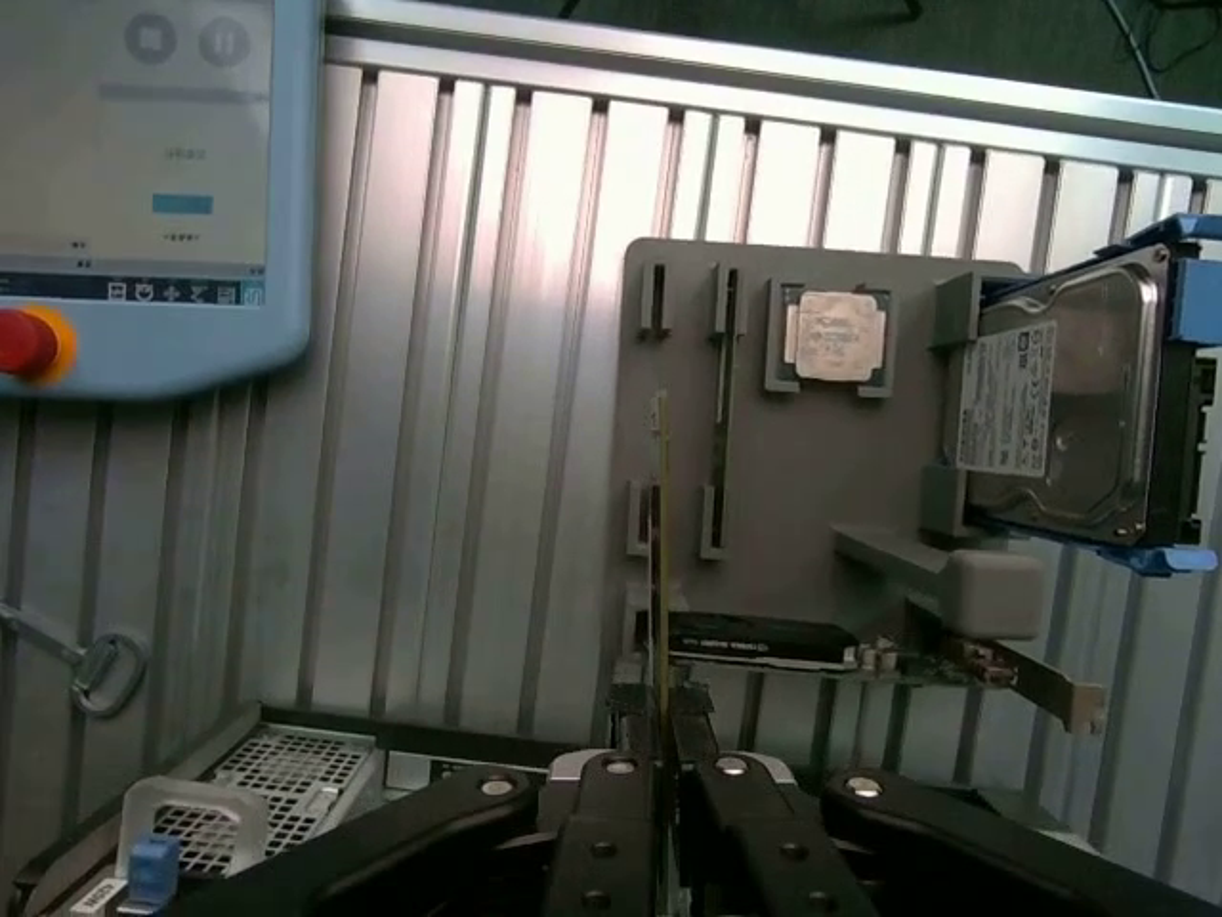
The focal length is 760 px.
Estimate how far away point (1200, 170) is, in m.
0.389
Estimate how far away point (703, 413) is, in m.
0.379
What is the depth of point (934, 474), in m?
0.368
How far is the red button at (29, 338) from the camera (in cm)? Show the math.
True span ≈ 2.8 cm
Edges: (29, 314), (29, 377)
Span in pixels = 377 - 314 = 63 px
Depth = focal length × true span / span in pixels = 760 × 2.8 / 63 = 33.8 cm
